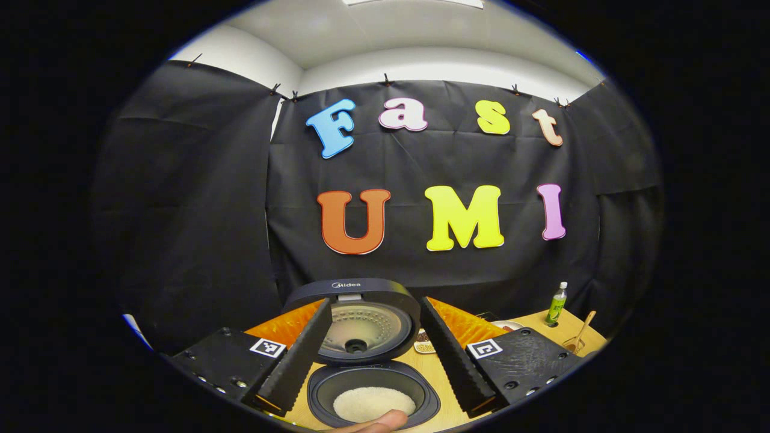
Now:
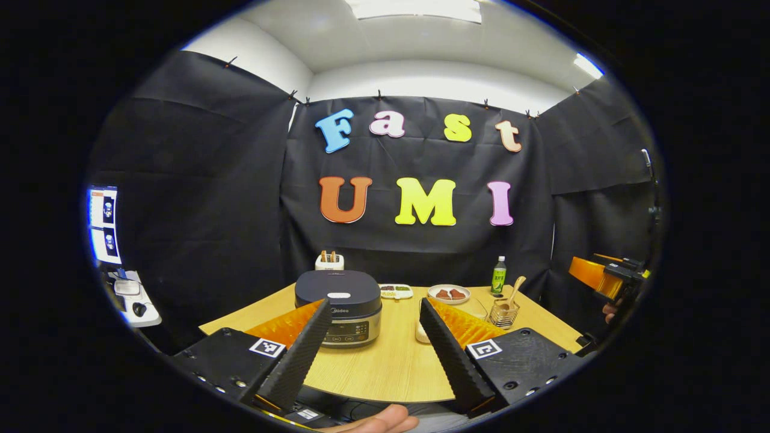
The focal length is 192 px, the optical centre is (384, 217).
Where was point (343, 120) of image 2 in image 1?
[342, 113]
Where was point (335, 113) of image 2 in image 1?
[332, 106]
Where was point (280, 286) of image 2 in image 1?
hidden
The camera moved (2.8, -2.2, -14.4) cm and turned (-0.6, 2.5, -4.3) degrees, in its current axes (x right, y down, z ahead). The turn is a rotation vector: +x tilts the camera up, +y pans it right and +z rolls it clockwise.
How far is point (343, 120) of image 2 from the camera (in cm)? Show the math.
In image 1: (342, 113)
Lens distortion: too large to triangulate
Depth by eye ≈ 96.1 cm
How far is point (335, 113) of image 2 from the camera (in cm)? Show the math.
In image 1: (332, 106)
Lens distortion: too large to triangulate
Depth by eye ≈ 96.5 cm
